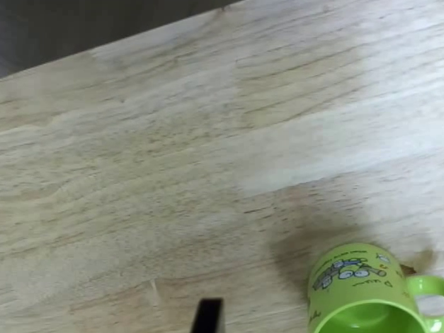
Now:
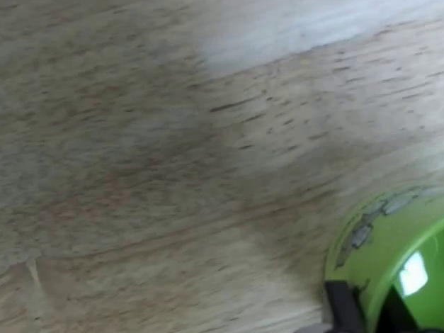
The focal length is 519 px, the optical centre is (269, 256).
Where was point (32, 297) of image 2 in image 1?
[153, 296]
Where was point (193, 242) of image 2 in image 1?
[234, 274]
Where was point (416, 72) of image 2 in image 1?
[353, 197]
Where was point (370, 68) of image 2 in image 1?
[328, 194]
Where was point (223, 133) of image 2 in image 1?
[250, 223]
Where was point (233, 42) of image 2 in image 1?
[256, 180]
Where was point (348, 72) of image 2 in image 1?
[317, 196]
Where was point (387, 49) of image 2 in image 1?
[338, 185]
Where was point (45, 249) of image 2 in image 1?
[159, 275]
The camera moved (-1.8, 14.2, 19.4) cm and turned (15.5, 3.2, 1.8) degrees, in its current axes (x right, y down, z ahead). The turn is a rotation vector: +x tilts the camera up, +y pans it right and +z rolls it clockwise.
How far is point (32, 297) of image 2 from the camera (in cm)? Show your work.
Match in image 1: (153, 296)
Lens distortion: small
Corrected for the turn = (153, 296) rotated by (-15.5, -3.2, -1.8) degrees = (117, 450)
Parallax in y = 450 − 297 = 153 px
Pixels from centre = 450 − 256 = 194 px
Depth = (focal length × move down − pixels from centre × move ahead) ÷ parallax = (519 × 14.2 − 194 × 19.4) ÷ 153 = (7369.8 − 3763.6) ÷ 153 = 3606.2 ÷ 153 = 23.6 cm
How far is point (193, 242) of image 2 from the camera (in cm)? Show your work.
Match in image 1: (234, 274)
Lens distortion: small
Corrected for the turn = (234, 274) rotated by (-15.5, -3.2, -1.8) degrees = (205, 422)
Parallax in y = 422 − 242 = 180 px
Pixels from centre = 422 − 256 = 166 px
Depth = (focal length × move down − pixels from centre × move ahead) ÷ parallax = (519 × 14.2 − 166 × 19.4) ÷ 180 = (7369.8 − 3220.4) ÷ 180 = 4149.4 ÷ 180 = 23.1 cm
